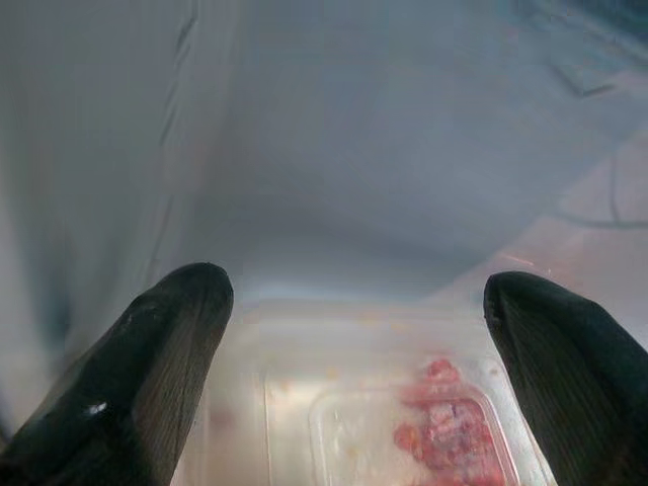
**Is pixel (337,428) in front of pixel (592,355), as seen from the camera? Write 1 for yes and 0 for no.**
0

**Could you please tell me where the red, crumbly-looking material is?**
It is in the right-hand part of the clear plastic container.

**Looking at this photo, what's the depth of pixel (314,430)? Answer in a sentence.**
I'd say 23.8 cm.

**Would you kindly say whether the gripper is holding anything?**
The gripper's fingers are open and don't appear to be holding anything.

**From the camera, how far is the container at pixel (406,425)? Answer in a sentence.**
The container at pixel (406,425) sits about 25.7 cm away.

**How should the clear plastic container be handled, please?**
Grip gently and keep it level.

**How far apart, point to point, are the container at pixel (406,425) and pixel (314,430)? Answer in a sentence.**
My estimate is 6.0 cm.

